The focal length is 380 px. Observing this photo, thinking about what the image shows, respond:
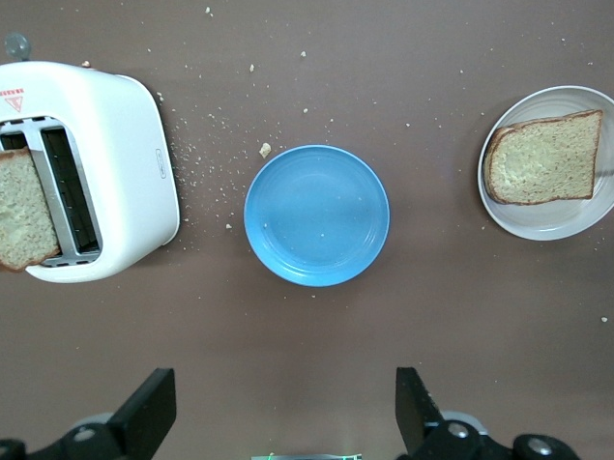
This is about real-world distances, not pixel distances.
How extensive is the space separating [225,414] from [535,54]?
703 mm

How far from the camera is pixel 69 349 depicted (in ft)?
2.013

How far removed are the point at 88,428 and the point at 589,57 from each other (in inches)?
24.09

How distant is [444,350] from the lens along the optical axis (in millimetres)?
580

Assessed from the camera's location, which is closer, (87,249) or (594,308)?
(87,249)

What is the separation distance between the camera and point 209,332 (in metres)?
0.593

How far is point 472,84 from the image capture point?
18.85 inches

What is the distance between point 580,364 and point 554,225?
0.241 meters

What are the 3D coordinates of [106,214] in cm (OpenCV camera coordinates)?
(-20.2, -1.6, 37.9)

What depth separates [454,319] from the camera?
566mm

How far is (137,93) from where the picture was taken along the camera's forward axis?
456mm

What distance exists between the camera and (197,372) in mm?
613

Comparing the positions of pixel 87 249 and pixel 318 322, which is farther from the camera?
pixel 318 322

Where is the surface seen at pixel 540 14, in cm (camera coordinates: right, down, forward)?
(28.6, -26.4, 45.4)

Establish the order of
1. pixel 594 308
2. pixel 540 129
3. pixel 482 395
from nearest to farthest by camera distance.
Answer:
pixel 540 129
pixel 594 308
pixel 482 395

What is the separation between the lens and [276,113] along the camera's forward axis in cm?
50.0

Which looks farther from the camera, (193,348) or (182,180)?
(193,348)

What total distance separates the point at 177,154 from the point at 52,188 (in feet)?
0.571

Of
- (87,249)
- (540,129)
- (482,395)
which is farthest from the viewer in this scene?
(482,395)

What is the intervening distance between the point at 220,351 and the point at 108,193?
32.8 cm

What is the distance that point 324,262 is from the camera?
546 mm

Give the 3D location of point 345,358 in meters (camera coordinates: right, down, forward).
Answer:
(0.061, 0.204, 0.593)

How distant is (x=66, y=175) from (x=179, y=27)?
0.774 feet
